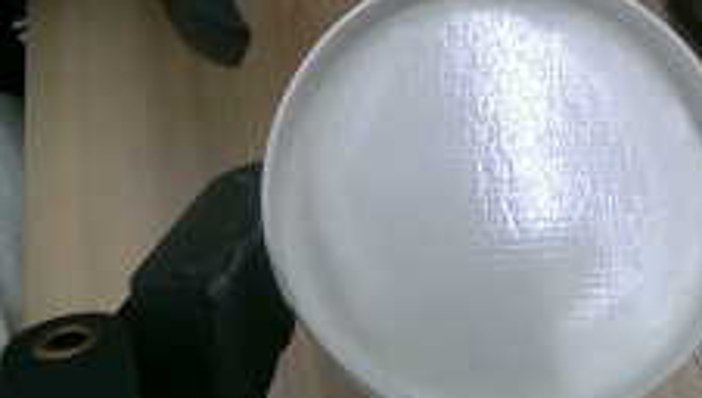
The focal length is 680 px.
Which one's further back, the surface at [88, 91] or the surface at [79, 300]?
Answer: The surface at [88, 91], by depth.
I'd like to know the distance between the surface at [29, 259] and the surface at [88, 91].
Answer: About 3.0 inches apart.
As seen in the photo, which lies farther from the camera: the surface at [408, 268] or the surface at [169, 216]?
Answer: the surface at [169, 216]
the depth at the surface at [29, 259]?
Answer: Roughly 10.6 inches.
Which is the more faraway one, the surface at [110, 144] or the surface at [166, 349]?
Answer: The surface at [110, 144] is deeper.
